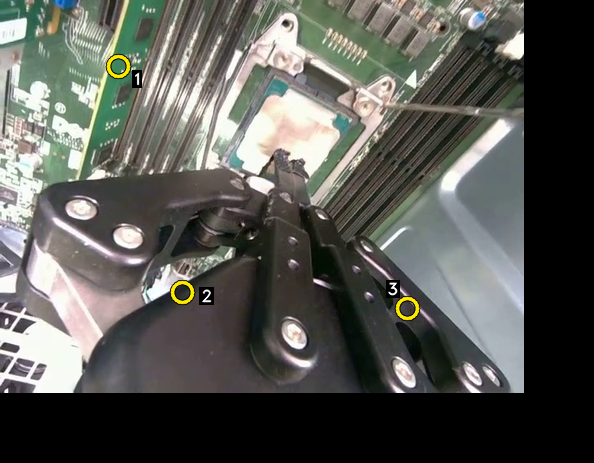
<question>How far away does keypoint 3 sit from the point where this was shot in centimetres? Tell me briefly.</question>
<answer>Somewhere near 10.0 cm.</answer>
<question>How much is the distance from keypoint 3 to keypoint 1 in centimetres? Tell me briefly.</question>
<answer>Straight line: 13.5 cm.</answer>
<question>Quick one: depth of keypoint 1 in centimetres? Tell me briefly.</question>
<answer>Roughly 12.6 cm.</answer>
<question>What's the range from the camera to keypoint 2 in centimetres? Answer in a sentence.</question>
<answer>It's 6.7 cm away.</answer>
